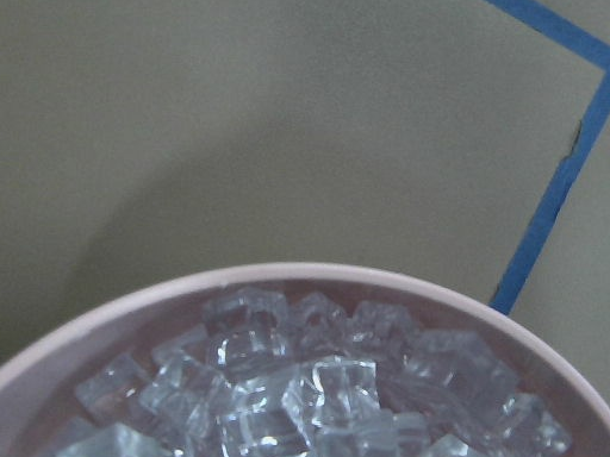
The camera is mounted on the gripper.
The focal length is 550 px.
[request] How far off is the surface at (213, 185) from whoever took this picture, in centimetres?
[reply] Approx. 21.6 cm.
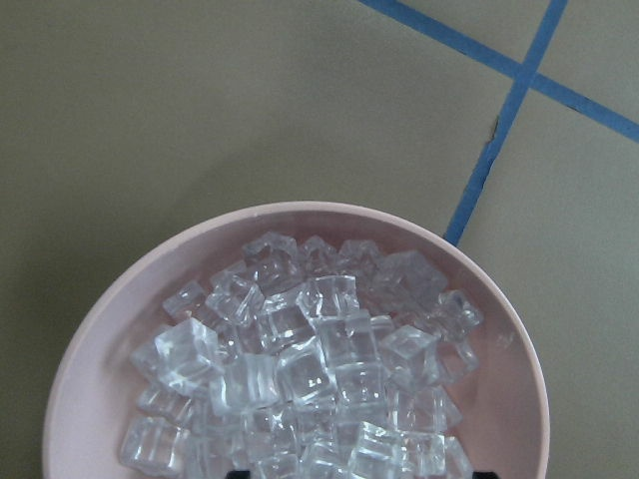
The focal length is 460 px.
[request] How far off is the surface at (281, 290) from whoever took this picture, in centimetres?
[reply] Approx. 22.3 cm.
